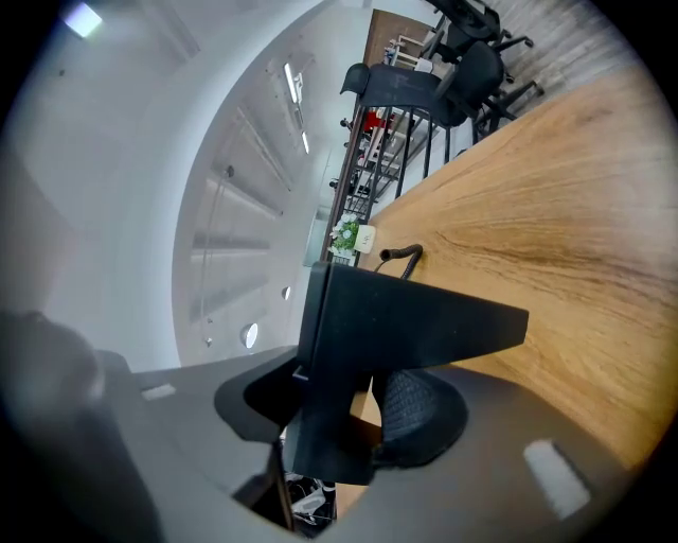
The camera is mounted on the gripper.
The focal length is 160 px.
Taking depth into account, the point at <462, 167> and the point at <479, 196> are 8.0 centimetres apart.
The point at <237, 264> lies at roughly 375.1 centimetres from the camera.
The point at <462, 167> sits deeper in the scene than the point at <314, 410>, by 13.2 centimetres.
